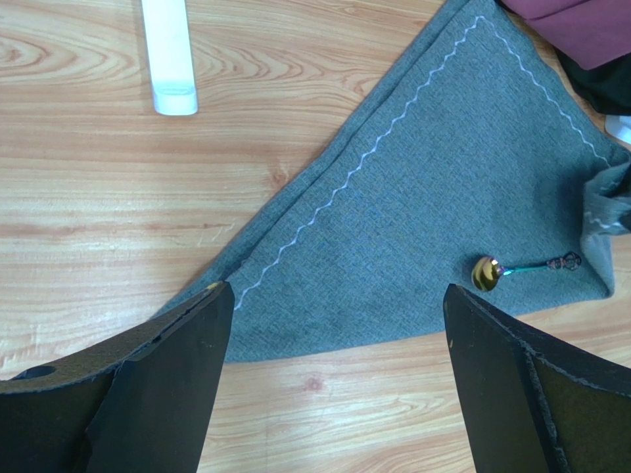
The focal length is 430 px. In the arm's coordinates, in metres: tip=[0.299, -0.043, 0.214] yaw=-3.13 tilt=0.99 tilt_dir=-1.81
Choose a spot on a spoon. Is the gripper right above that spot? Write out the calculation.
Spoon: pixel (525, 267)
Where the gripper would land: (249, 280)
Offset right in the picture ≈ 0.284 m
Offset up in the picture ≈ 0.013 m
Picture right, in the arm's axes = (cos(yaw), sin(yaw)) = (cos(-3.13), sin(-3.13)) = (-1.000, -0.012)
Picture up, in the arm's axes = (-sin(yaw), cos(yaw)) = (0.012, -1.000)
Move = offset right × picture right + offset up × picture up = 0.284 × (-1.000, -0.012) + 0.013 × (0.012, -1.000) = (-0.284, -0.016) m
Target = tip + move = (0.299, -0.043) + (-0.284, -0.016) = (0.015, -0.059) m
Length of the move = √((-0.284)² + (-0.016)²) = 0.284 m
Lined up (within 0.02 m)? 0.284 ≥ 0.02, so no
